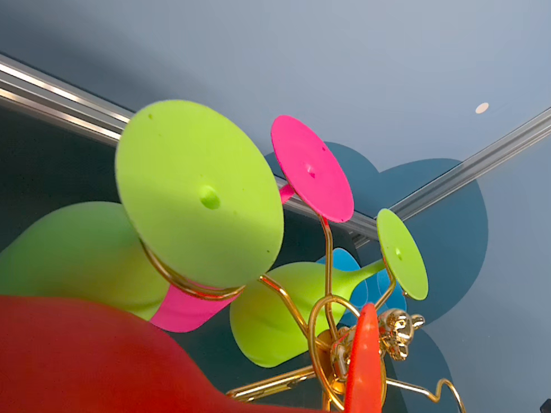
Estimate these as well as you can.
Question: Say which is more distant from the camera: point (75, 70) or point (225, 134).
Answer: Point (75, 70)

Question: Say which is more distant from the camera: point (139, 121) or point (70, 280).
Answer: Point (70, 280)

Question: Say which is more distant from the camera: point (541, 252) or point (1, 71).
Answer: Point (541, 252)

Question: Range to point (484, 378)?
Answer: 698 millimeters

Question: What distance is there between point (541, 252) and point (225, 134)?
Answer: 754 millimeters

